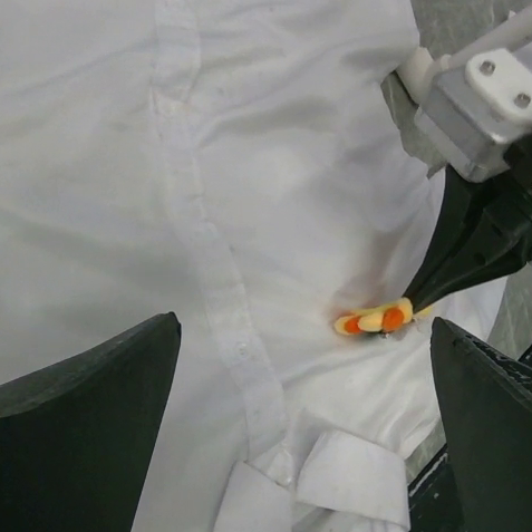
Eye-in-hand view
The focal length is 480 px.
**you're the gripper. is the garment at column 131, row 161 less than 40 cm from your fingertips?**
yes

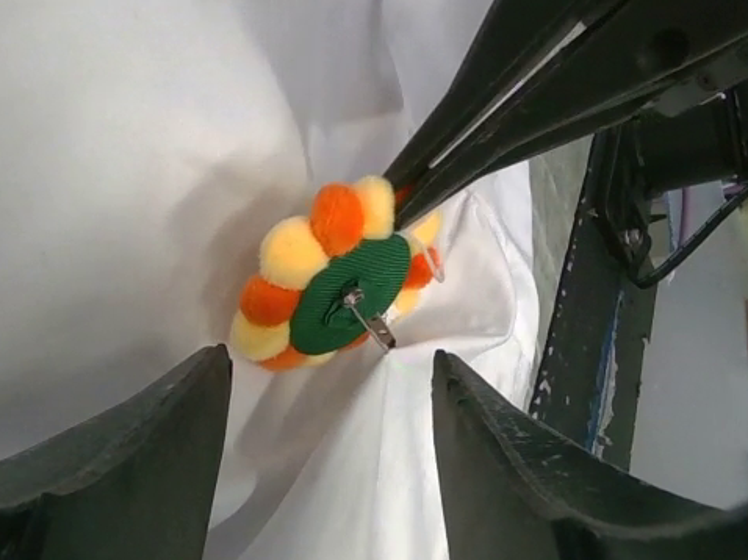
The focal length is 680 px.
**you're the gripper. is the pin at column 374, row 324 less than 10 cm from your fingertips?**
yes

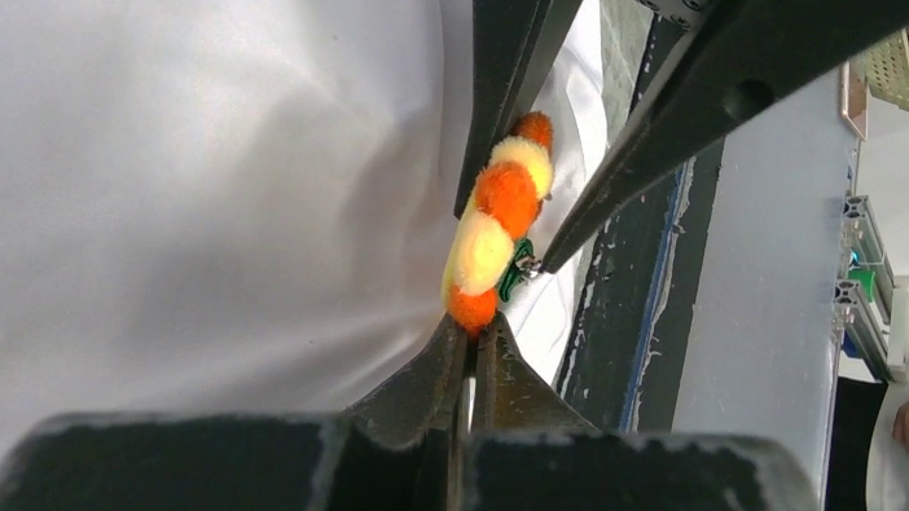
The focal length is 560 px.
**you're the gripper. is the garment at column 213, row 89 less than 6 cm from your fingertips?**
no

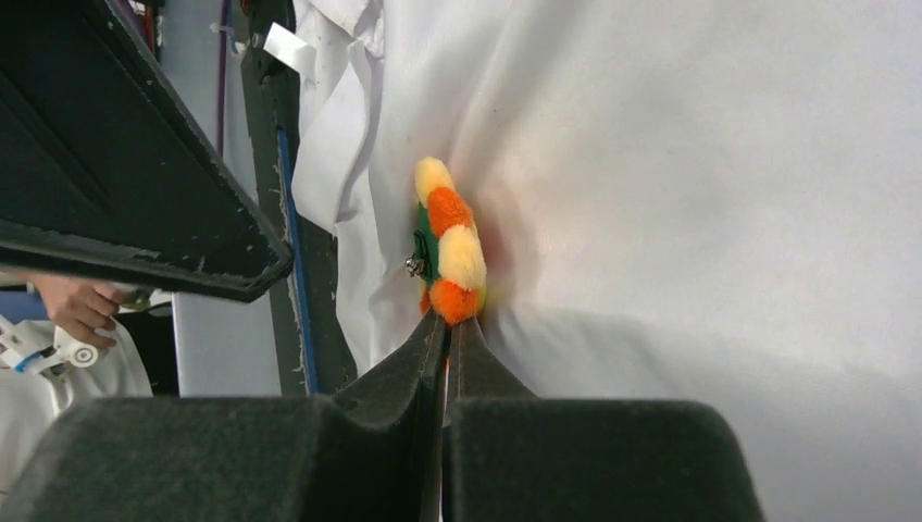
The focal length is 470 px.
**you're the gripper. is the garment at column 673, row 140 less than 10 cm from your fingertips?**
yes

